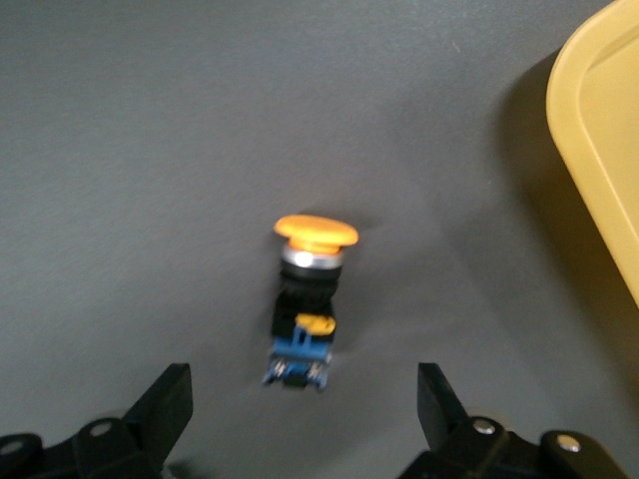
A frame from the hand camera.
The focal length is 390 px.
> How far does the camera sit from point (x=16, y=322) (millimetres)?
200 millimetres.
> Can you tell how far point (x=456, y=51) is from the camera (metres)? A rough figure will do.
0.19 metres.
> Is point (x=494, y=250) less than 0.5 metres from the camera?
Yep.
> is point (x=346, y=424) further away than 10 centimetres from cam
Yep.
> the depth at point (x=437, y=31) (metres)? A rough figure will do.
0.19 metres.
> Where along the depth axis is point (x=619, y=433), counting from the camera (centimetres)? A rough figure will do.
24 centimetres.
